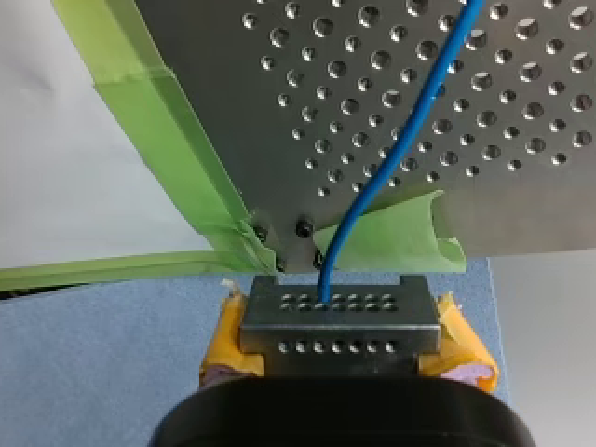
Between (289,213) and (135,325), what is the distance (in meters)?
0.196

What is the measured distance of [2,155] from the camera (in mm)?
342

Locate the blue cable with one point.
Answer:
(406, 140)

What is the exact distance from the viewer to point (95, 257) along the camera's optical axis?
0.412 metres

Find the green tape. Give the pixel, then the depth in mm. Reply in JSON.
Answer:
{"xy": [174, 168], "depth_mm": 323}

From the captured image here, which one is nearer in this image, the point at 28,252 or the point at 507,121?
the point at 507,121

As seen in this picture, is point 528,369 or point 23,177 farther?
point 528,369

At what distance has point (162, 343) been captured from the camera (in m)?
0.463

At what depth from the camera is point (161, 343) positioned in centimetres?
46.3

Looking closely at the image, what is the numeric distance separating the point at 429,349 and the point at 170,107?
21.8cm

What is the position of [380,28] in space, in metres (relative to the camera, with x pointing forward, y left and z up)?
(0.238, -0.035, 0.082)

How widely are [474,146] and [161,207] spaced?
19.0cm

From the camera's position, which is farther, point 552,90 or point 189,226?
point 189,226

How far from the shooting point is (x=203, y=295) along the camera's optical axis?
0.429 m

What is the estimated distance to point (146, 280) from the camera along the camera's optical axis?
427 mm

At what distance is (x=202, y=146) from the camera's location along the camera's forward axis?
307 millimetres

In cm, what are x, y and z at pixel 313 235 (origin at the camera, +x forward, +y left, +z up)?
(34.0, -1.0, -0.7)

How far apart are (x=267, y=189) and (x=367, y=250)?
7.0 cm

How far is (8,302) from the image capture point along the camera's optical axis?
1.510 feet
